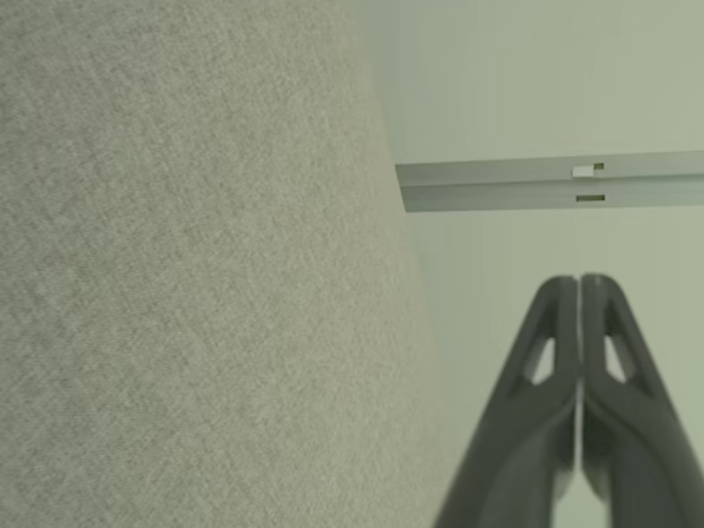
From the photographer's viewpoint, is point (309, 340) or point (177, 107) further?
point (309, 340)

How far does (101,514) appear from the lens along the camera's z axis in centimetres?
20.5

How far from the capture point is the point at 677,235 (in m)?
0.704

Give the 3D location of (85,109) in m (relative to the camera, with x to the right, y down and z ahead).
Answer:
(-0.067, -0.040, 0.202)

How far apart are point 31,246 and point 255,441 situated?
0.116 meters

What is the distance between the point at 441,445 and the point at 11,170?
0.367 meters

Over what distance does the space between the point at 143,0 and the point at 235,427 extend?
14.2cm

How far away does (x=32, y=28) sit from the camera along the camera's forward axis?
188mm

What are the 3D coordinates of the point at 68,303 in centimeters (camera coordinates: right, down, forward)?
(-6.9, 1.0, 19.7)

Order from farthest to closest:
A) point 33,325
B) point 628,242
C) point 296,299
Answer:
point 628,242 > point 296,299 > point 33,325

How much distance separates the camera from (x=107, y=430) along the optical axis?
8.18 inches

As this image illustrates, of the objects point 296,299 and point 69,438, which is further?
point 296,299

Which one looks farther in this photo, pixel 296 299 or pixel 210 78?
pixel 296 299

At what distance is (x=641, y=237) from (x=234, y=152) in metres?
0.581

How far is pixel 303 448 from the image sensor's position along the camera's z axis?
0.304 metres

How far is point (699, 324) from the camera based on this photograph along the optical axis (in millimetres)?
747

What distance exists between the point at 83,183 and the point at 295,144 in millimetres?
118

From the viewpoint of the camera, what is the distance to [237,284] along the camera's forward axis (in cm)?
26.4

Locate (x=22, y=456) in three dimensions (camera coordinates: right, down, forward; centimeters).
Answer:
(-7.5, 4.5, 18.5)

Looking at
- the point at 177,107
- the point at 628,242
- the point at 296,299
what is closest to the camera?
the point at 177,107

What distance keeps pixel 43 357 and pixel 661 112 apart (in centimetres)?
61.3

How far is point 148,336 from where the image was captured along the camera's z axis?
0.222 m

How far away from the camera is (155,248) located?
0.226 m
